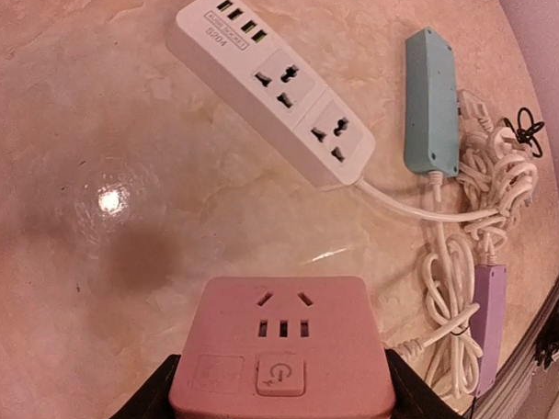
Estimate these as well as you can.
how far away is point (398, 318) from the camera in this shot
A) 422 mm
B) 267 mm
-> B)
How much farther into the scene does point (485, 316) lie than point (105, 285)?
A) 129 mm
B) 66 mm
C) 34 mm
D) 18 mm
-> A)
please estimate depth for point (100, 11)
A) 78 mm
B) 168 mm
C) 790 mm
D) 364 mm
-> B)
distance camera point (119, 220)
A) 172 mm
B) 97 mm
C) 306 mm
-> A)
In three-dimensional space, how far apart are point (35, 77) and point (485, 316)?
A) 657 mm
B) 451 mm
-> B)
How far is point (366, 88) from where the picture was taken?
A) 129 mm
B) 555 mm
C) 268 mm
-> C)
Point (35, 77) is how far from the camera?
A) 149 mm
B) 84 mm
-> A)
